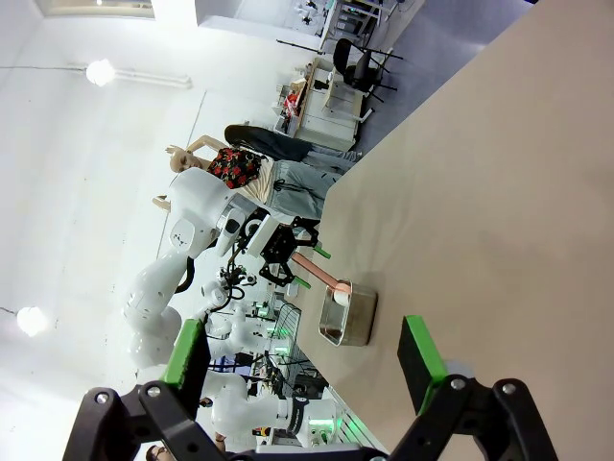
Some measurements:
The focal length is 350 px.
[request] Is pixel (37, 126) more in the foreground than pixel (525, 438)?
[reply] nope
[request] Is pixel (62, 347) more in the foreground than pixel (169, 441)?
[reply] nope
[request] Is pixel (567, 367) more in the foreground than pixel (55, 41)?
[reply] yep
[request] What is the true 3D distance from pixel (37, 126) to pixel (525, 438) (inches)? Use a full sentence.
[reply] Pixel (37, 126) and pixel (525, 438) sit about 208.9 in from each other.
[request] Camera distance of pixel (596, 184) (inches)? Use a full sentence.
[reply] The range from the camera to pixel (596, 184) is 8.7 in.
